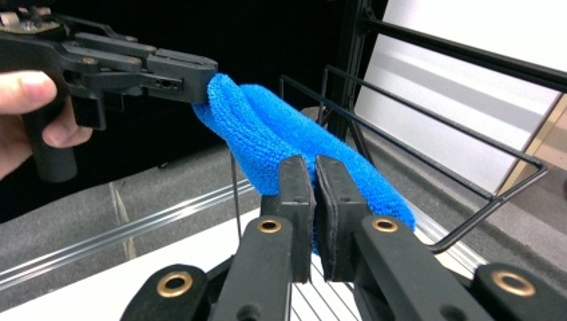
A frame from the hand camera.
camera range to the point at (100,228) = 47.4 inches
distance the towel at (268,131) to the point at (215,22) = 42.1 inches
further back: the point at (153,190) or the towel at (268,131) = the point at (153,190)
the point at (153,190) to the point at (222,173) straight line = 13.2 inches
the point at (131,134) or the point at (134,62) in front = the point at (134,62)
